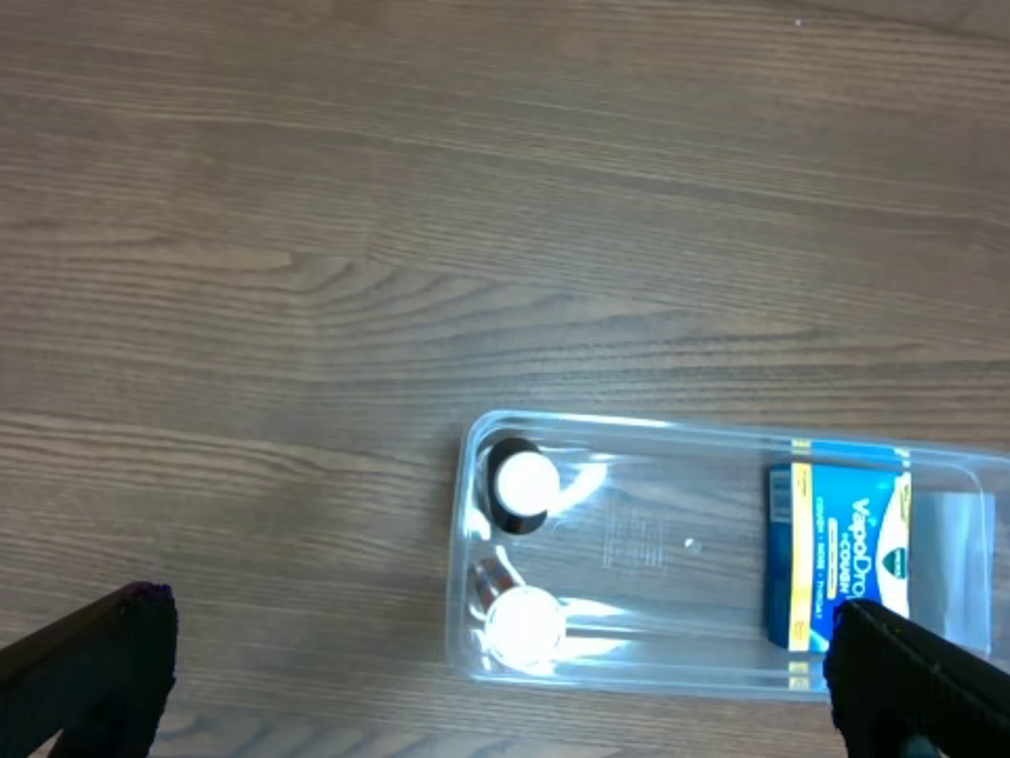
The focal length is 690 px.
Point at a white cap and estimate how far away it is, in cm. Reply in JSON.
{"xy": [527, 474], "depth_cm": 32.1}
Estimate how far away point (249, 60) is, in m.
0.462
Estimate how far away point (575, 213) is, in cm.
47.2
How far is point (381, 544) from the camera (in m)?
0.421
